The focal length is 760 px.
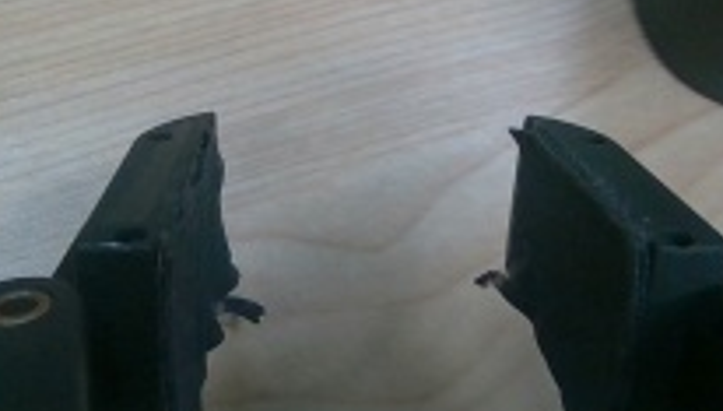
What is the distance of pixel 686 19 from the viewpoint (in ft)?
0.475

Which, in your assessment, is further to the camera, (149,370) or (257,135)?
(257,135)

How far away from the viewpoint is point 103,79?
133 mm

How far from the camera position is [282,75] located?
5.46 inches

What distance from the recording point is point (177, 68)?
136 mm

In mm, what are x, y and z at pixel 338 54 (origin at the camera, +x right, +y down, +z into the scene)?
(-5, -29, 142)

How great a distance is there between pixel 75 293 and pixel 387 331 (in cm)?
6.4

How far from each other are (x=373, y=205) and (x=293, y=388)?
0.110ft

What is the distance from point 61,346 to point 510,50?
11.0 cm

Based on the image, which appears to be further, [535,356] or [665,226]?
[535,356]

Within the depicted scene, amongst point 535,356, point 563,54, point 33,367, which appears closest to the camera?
point 33,367

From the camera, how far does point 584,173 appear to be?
0.273ft

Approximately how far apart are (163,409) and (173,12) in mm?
90

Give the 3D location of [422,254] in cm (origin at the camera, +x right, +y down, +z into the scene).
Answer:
(1.0, 0.8, 13.0)

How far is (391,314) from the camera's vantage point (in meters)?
0.125

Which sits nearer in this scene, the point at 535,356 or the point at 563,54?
the point at 535,356

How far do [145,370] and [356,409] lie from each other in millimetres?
54

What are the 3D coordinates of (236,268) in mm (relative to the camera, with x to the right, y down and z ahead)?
(-21, 10, 124)

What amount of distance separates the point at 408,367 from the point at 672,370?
0.053 meters

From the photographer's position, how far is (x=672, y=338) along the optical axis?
74 mm

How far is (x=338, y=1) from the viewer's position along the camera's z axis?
0.482ft

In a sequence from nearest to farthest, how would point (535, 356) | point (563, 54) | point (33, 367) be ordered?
1. point (33, 367)
2. point (535, 356)
3. point (563, 54)

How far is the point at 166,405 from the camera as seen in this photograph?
0.237ft
